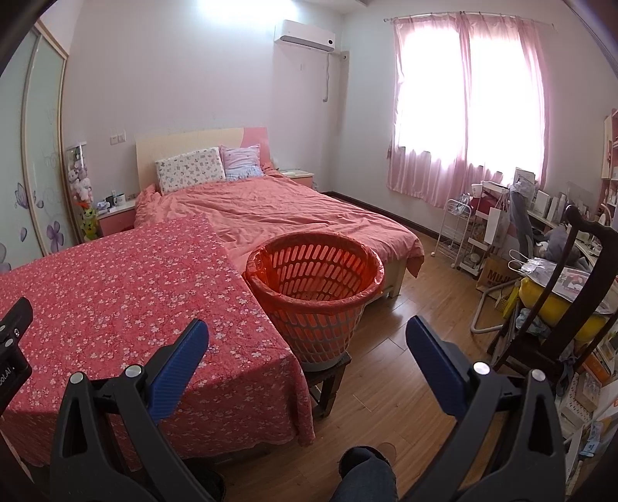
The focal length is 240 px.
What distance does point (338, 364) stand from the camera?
1.737 ft

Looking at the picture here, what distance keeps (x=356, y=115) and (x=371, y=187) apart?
3.206ft

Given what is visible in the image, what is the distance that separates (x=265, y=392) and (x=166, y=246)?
0.397m

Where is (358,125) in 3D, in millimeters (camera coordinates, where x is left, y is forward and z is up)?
(-630, 2704, 1612)

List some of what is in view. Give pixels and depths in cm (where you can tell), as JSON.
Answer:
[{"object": "orange basket", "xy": [315, 294], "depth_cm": 64.1}, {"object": "wooden floor", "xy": [406, 371], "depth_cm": 94.8}, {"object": "dark chair", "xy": [560, 294]}, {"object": "low stool", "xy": [328, 377]}, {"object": "dark trouser knee", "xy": [365, 477]}, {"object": "bed", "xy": [278, 209], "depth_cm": 150.6}]

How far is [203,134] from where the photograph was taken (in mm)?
2028

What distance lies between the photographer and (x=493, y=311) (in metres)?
1.255

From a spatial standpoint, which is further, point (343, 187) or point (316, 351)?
point (343, 187)

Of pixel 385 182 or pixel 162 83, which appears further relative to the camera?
pixel 385 182

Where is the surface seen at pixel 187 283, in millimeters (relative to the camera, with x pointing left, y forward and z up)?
(207, 369, -54)

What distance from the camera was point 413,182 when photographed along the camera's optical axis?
229.8cm

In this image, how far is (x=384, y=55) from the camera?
6.590 ft

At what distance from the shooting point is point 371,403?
81.1 centimetres

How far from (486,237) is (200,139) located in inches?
105.18

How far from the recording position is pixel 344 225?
4.141 ft

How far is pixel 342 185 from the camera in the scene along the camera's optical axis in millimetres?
3205

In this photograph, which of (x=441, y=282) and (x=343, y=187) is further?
(x=343, y=187)

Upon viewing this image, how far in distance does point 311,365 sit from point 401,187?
2.391 m
